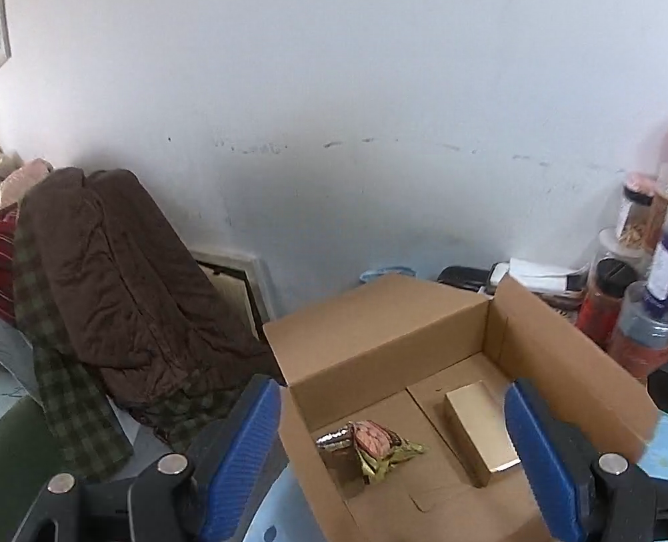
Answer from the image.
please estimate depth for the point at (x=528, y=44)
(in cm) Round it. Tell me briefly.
The camera is separated from the point at (x=528, y=44) by 42 cm.
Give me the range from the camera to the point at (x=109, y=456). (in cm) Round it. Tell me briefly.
Seen from the camera, the point at (x=109, y=456) lies at a depth of 59 cm.
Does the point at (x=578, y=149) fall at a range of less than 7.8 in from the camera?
no
